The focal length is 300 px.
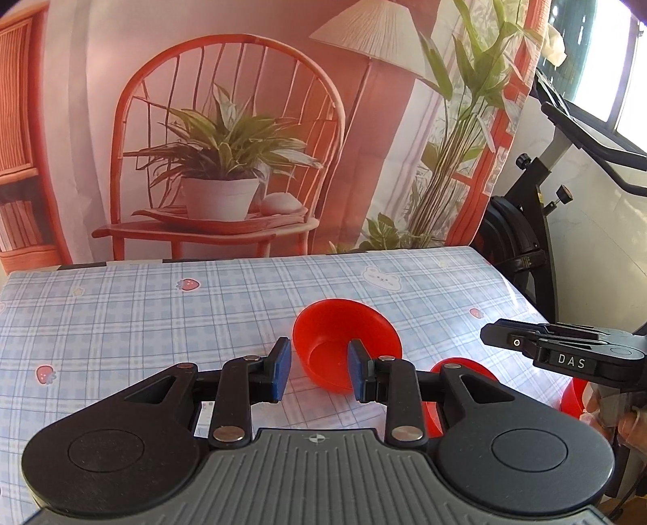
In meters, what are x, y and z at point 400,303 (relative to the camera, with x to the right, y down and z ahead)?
(0.127, 0.054, 0.451)

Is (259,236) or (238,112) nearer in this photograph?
(238,112)

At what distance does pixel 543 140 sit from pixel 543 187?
1.227 ft

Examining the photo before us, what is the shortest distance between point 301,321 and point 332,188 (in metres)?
0.399

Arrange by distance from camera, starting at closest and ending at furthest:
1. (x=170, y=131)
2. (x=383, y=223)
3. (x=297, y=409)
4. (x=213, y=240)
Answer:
(x=297, y=409) → (x=170, y=131) → (x=213, y=240) → (x=383, y=223)

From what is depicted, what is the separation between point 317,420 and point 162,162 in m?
0.474

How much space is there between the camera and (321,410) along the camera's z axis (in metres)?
0.285

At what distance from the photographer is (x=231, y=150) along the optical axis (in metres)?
0.490

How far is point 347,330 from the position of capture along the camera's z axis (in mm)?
353

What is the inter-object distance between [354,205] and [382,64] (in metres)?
0.333

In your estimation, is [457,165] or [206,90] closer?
[206,90]

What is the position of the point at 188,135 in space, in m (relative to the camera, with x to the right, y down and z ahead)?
(-0.224, -0.229, 0.444)

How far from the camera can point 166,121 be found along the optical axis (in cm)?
41.3

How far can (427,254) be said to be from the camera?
1.977 ft

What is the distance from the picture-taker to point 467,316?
45.8 cm

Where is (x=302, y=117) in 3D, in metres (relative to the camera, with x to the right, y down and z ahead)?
(-0.030, -0.276, 0.500)

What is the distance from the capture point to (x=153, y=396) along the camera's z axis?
0.071 metres

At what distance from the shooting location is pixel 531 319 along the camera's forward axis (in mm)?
493

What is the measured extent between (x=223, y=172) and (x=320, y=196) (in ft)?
0.724

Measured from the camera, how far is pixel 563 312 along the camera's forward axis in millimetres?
909

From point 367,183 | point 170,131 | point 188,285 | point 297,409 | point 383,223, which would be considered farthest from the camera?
point 383,223

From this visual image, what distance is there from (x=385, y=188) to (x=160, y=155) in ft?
1.638

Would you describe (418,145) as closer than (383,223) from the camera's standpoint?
Yes
